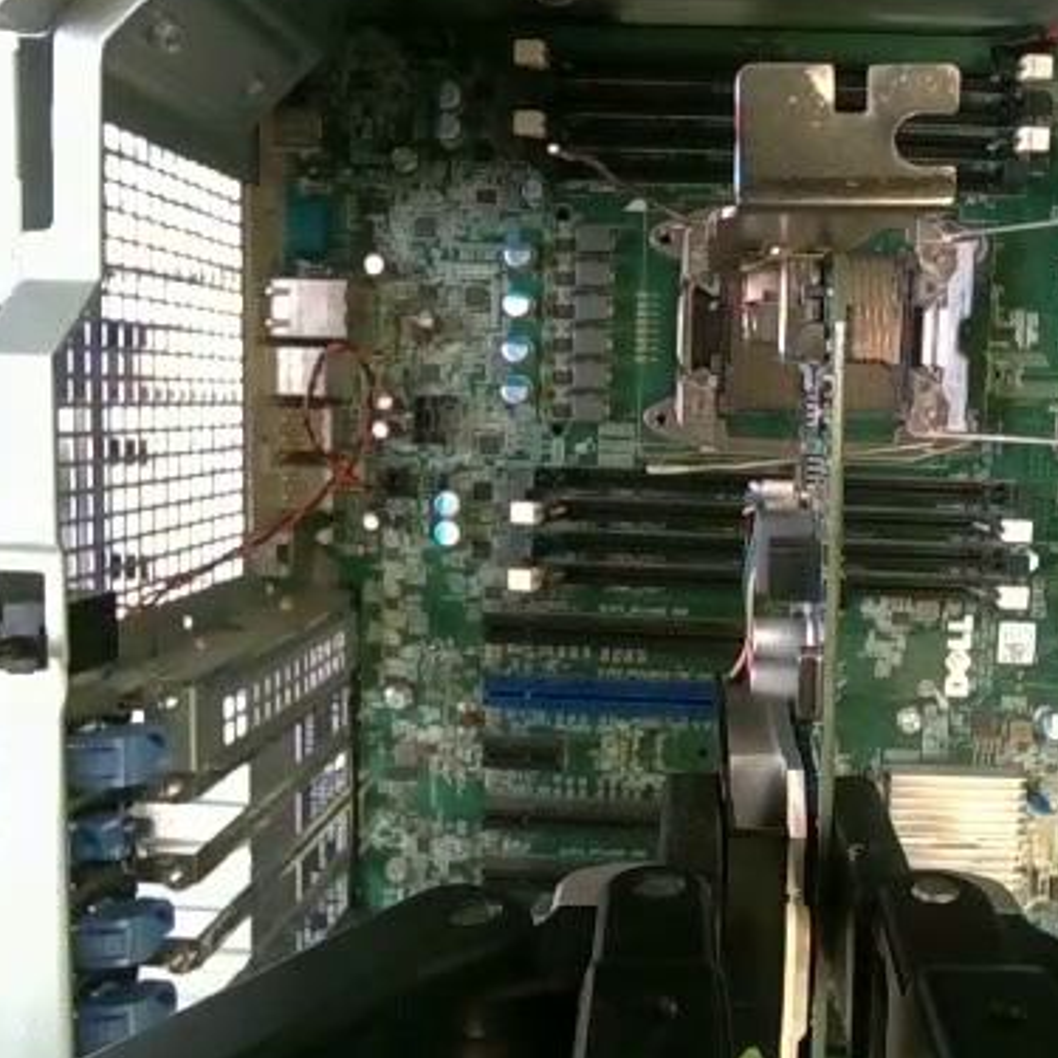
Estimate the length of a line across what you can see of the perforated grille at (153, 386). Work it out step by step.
Physical span ≈ 10.4 cm
Opposite edges: (153, 145), (153, 585)
Span in the image = 585 - 145 = 440 px
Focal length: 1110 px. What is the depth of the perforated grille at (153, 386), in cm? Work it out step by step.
Distance from the camera = focal length · physical span / span in the image = 1110 · 10.4 / 440 = 26.2 cm
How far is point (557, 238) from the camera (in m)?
0.34
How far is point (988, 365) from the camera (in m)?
0.34
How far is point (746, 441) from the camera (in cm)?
34.1
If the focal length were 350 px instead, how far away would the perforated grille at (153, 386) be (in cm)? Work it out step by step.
Distance from the camera = focal length · physical span / span in the image = 350 · 10.4 / 440 = 8.3 cm
